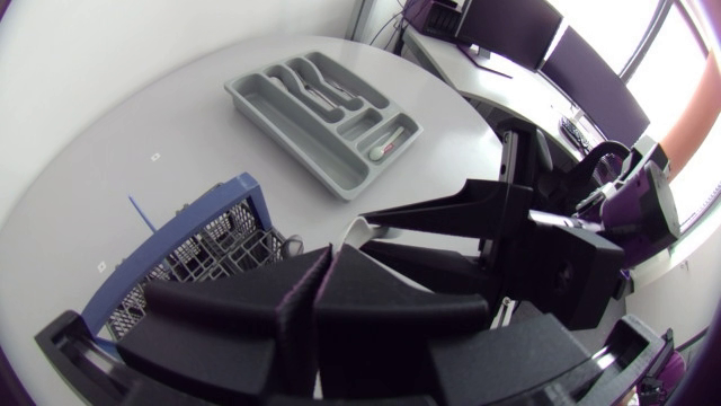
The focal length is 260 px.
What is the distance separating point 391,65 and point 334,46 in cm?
20.3

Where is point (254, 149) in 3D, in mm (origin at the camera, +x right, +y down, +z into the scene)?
(-180, -65, 453)

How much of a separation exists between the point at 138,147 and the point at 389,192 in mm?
522

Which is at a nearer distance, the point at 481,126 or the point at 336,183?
the point at 336,183

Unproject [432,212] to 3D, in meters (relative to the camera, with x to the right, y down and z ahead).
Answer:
(0.042, 0.015, 0.127)

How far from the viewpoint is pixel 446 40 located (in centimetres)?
113.1

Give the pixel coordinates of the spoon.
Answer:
(352,230)

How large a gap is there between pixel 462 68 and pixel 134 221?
122.5 centimetres

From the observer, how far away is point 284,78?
552 mm

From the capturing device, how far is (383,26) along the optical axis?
1263 millimetres

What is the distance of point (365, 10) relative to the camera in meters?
0.752

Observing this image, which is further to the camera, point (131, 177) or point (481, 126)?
point (481, 126)

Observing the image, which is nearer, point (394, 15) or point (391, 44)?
point (394, 15)

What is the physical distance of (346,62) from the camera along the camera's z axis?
2.357 feet

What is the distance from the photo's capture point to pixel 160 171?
1.227 ft

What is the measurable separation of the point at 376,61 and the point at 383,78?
0.105 meters

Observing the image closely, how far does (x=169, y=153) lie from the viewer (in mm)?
399

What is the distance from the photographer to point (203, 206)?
0.152 m
